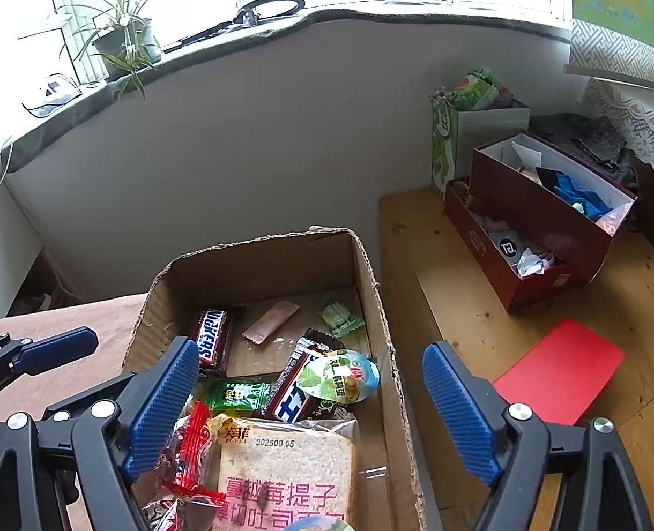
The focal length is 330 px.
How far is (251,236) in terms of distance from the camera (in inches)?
32.39

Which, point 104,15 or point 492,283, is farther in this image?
point 104,15

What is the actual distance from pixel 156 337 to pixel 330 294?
0.493 feet

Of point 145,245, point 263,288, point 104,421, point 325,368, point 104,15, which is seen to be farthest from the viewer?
point 104,15

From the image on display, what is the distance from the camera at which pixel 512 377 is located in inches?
16.47

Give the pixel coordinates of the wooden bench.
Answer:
(585, 470)

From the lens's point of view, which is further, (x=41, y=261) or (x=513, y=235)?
(x=41, y=261)

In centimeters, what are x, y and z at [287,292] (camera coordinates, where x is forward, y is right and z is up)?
(29.1, -3.5, -2.4)

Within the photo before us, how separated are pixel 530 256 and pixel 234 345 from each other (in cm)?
49.8

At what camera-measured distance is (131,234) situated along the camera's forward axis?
0.750 meters

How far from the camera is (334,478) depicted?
0.473 feet

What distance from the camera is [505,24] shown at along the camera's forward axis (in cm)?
51.3

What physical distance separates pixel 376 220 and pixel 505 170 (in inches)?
15.89

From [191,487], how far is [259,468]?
4.0 centimetres

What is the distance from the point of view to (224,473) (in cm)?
15.4

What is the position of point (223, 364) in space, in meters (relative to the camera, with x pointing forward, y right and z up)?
(0.234, -0.078, -0.076)

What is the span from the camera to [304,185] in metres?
0.748

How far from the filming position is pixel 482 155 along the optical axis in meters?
0.530
